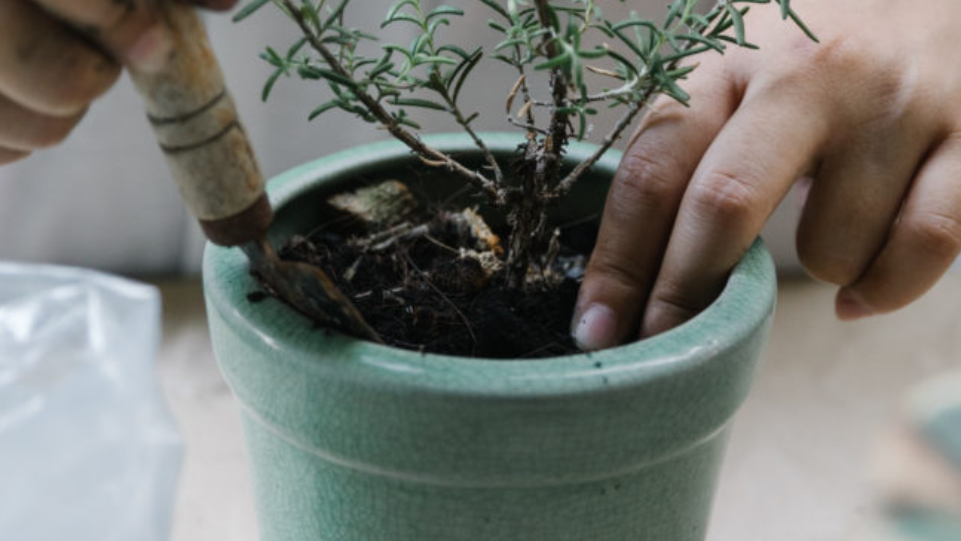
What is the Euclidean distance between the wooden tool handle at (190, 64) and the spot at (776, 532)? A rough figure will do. 11 inches
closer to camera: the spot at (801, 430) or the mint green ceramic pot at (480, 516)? The mint green ceramic pot at (480, 516)
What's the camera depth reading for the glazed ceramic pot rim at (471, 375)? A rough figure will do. 20 inches
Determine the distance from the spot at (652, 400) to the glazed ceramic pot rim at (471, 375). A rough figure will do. 2 inches
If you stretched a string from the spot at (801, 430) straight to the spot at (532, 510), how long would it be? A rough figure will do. 9 inches
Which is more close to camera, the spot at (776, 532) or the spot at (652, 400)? The spot at (652, 400)
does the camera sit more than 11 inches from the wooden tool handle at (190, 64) Yes
